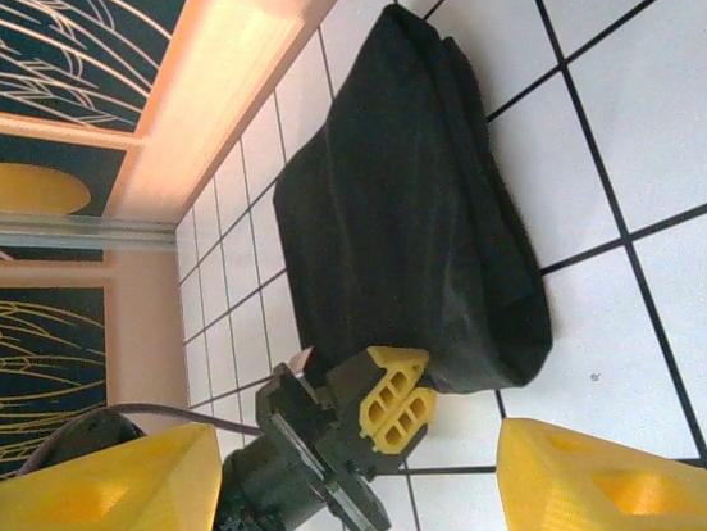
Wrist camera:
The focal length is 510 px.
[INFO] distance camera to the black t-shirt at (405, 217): 12.0 inches
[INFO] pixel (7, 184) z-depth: 26.9 inches
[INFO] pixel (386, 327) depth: 13.5 inches
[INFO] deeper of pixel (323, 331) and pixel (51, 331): pixel (51, 331)
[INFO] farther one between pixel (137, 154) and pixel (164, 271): pixel (164, 271)
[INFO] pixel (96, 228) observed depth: 32.5 inches
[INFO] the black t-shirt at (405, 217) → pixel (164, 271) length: 26.9 inches
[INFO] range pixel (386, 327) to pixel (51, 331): 25.4 inches
